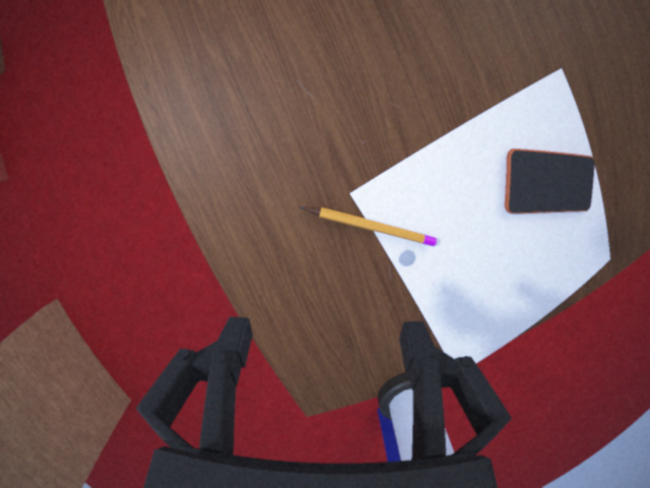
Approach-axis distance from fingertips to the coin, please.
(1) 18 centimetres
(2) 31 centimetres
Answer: 1
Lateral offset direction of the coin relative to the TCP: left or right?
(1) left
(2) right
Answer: 2
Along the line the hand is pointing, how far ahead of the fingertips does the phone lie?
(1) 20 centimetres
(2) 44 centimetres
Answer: 1
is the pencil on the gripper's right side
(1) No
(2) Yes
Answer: 2
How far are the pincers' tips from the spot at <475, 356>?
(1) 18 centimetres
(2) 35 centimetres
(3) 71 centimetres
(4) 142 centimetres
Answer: 2
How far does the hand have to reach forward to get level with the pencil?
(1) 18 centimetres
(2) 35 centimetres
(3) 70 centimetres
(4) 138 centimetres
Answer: 1
